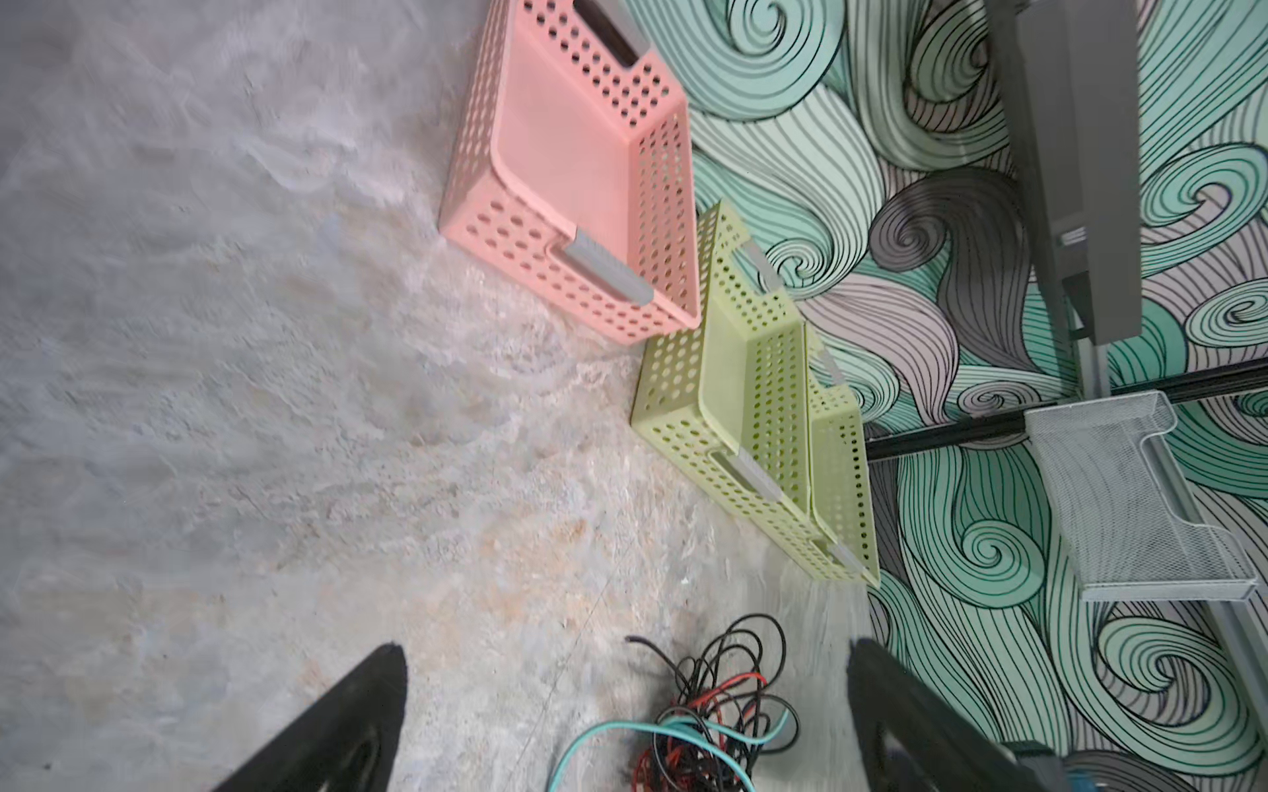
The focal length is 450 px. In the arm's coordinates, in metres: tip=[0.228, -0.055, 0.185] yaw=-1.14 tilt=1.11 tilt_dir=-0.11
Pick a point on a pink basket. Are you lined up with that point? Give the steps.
Pink basket: pixel (552, 224)
Going straight down, the gripper lands at: (336, 639)
Gap right in the picture ≈ 0.048 m
Gap up in the picture ≈ 0.218 m
Picture right, in the arm's axes = (cos(yaw), sin(yaw)) = (cos(-1.14), sin(-1.14)) = (0.418, -0.909)
Picture up, in the arm's axes = (-sin(yaw), cos(yaw)) = (0.909, 0.418)
Move = gap right × picture right + gap up × picture up = 0.048 × (0.418, -0.909) + 0.218 × (0.909, 0.418) = (0.218, 0.047) m
Target = tip + move = (0.228, -0.055) + (0.218, 0.047) = (0.446, -0.008) m
Distance to move = √(0.218² + 0.047²) = 0.223 m
Lined up (within 0.02 m)? 0.223 ≥ 0.02, so no
